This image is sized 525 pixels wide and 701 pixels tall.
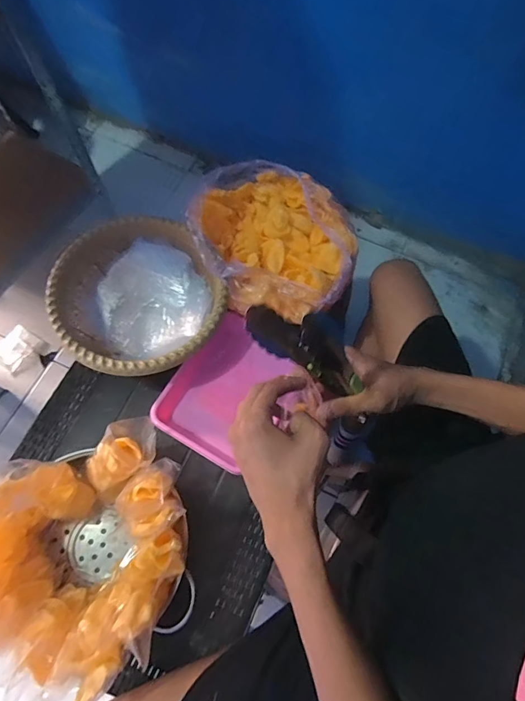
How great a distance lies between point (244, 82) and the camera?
4.206ft

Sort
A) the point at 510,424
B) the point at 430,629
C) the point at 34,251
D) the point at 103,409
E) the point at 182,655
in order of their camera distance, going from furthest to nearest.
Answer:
the point at 34,251 → the point at 103,409 → the point at 182,655 → the point at 510,424 → the point at 430,629

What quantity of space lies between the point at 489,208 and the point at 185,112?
111.1 cm

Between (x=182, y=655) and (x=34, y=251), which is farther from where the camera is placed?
(x=34, y=251)

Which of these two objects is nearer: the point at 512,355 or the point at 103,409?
the point at 103,409

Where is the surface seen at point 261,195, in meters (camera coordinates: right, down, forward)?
(-0.001, -0.293, 0.782)

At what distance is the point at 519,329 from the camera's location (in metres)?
1.304

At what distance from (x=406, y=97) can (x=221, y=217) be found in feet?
1.978

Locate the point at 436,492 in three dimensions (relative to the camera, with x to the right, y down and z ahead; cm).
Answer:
(16.8, 13.7, 39.4)

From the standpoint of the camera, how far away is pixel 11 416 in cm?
119.5

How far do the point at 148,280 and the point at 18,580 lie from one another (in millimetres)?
475

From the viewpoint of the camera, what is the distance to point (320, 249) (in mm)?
727

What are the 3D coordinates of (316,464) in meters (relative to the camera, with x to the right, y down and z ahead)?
(0.048, 0.101, 0.364)

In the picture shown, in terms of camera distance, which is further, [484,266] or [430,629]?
[484,266]

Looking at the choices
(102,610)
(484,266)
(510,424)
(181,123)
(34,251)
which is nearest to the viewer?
(510,424)

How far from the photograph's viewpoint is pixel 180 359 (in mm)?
618

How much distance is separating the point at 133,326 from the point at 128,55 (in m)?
1.178

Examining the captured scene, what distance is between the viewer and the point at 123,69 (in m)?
1.446

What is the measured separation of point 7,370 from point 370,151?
1252 mm

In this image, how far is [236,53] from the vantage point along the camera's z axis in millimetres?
1197

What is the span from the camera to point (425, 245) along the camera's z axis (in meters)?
1.424

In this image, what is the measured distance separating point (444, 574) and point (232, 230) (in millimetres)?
623

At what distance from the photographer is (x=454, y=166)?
46.06 inches
